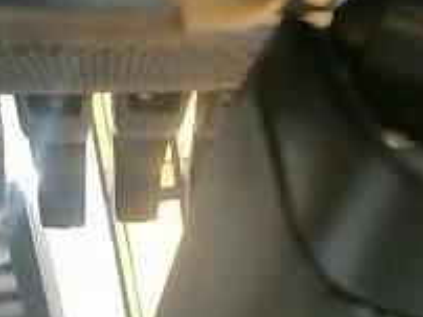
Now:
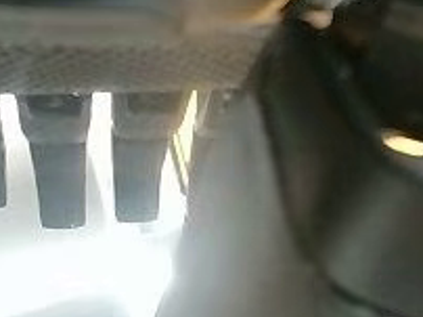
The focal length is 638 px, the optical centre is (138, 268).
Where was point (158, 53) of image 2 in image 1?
on the gripper
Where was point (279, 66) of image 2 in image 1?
on the gripper
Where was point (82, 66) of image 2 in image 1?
on the gripper
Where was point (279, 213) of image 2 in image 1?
on the gripper
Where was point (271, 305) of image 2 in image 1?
on the gripper
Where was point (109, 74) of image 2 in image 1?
on the gripper
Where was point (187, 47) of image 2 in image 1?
on the gripper
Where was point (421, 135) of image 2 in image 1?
on the gripper
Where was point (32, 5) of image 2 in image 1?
on the gripper
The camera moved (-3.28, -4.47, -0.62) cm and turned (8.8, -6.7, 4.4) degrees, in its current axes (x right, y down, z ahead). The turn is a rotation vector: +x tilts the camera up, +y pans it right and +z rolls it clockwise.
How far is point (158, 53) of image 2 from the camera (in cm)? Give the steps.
Same point in image 1: it moves with the camera, so can't triangulate
Estimated depth ≈ 7.9 cm
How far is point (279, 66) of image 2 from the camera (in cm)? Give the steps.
Same point in image 1: it moves with the camera, so can't triangulate
Estimated depth ≈ 5.2 cm
